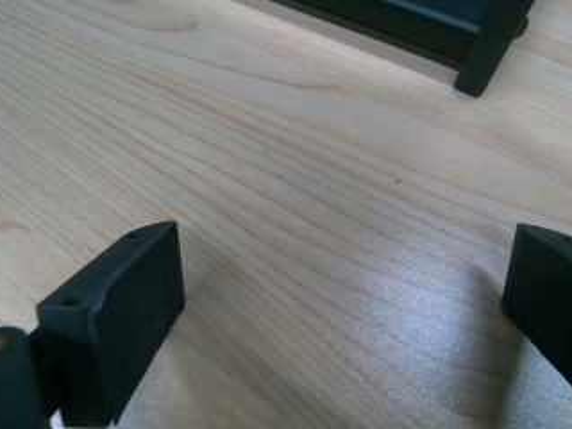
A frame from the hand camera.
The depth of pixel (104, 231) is 10.6 cm.
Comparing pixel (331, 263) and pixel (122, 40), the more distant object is pixel (122, 40).
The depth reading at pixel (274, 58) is 13.5 cm.
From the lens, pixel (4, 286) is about 10.0 cm away.
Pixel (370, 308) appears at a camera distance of 9.4 cm.
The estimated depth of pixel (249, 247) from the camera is 10.2 cm.
